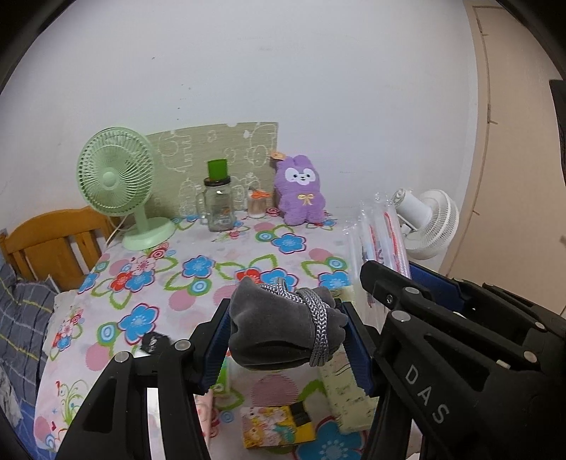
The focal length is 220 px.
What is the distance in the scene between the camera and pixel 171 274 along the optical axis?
41.1 cm

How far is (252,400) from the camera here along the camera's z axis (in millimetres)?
214

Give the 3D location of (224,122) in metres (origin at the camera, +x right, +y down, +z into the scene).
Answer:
(-0.179, -0.367, 0.549)

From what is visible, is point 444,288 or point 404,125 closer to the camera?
point 444,288

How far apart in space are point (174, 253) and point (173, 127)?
376mm

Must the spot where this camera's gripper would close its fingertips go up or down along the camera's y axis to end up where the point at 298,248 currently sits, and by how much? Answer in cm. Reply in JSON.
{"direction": "up", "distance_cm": 3.2}

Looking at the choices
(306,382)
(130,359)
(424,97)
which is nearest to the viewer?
(130,359)

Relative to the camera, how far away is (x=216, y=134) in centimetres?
56.1

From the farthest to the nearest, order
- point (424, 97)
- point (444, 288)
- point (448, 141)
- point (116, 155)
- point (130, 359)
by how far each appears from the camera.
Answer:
1. point (448, 141)
2. point (424, 97)
3. point (116, 155)
4. point (444, 288)
5. point (130, 359)

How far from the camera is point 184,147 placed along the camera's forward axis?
1.814 ft

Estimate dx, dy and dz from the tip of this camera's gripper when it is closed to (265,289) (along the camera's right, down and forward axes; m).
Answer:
(-0.008, -0.018, -0.044)

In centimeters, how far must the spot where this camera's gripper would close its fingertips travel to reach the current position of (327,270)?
31.9

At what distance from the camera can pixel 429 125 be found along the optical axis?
2.214 ft

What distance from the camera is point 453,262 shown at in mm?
1019

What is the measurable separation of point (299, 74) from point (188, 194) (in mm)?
517

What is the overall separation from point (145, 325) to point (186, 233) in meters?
0.321

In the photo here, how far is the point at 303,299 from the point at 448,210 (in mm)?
759

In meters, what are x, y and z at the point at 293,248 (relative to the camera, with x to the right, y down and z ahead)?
(0.018, 0.003, 0.505)

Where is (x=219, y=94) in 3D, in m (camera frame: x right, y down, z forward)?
(-0.192, -0.443, 0.497)

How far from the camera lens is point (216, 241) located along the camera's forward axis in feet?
1.727

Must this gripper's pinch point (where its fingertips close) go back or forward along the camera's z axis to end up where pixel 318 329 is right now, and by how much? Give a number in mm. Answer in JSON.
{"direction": "back", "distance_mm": 45}

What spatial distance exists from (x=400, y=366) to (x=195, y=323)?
32.7 cm

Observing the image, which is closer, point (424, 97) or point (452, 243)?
point (424, 97)

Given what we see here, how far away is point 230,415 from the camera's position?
195 mm

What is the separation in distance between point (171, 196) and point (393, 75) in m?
0.905

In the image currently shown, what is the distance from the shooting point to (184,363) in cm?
6.6

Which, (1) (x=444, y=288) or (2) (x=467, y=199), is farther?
(2) (x=467, y=199)
